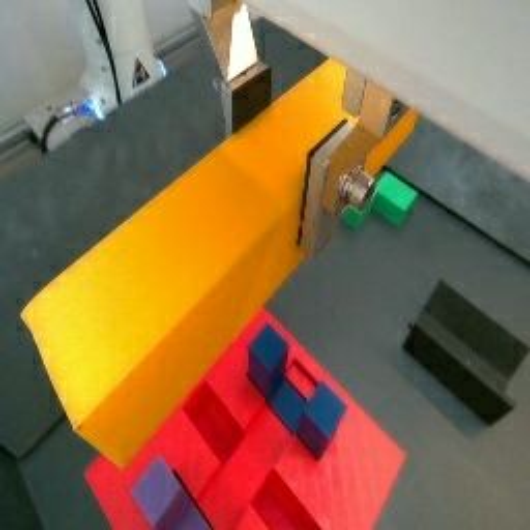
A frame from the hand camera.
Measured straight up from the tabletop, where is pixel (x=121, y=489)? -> Its height is 5.3cm.
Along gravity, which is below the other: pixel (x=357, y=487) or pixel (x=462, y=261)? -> It's pixel (x=462, y=261).
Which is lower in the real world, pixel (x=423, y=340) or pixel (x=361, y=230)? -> It's pixel (x=361, y=230).
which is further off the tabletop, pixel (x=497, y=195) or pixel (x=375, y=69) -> Pixel (x=375, y=69) is higher.
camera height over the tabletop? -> It's 40.0cm up.
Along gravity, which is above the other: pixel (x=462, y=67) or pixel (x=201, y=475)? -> It's pixel (x=462, y=67).
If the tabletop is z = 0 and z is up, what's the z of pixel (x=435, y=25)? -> It's 37.5cm up.
